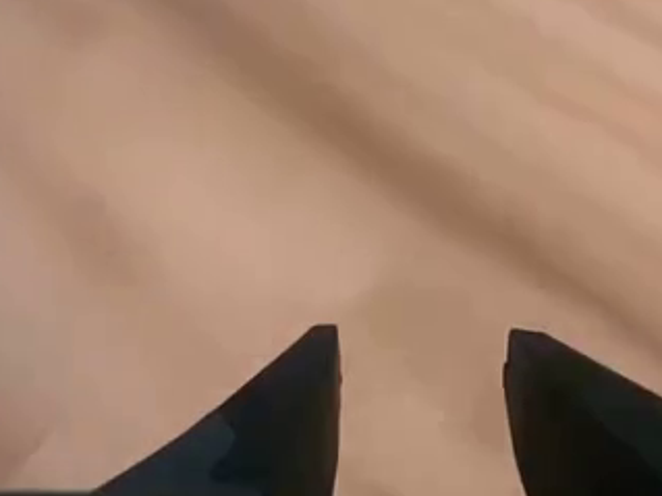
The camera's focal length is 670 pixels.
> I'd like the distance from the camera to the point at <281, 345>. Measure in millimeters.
344mm.
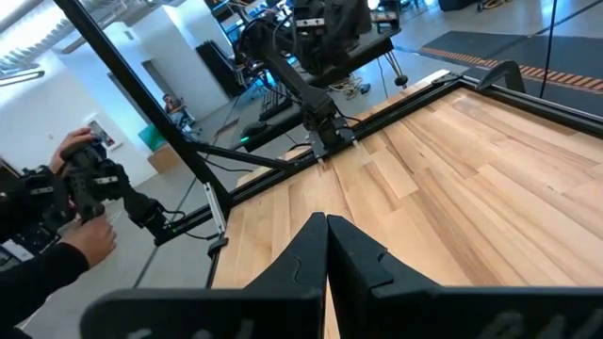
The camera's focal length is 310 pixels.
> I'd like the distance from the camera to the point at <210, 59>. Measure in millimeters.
6062mm.
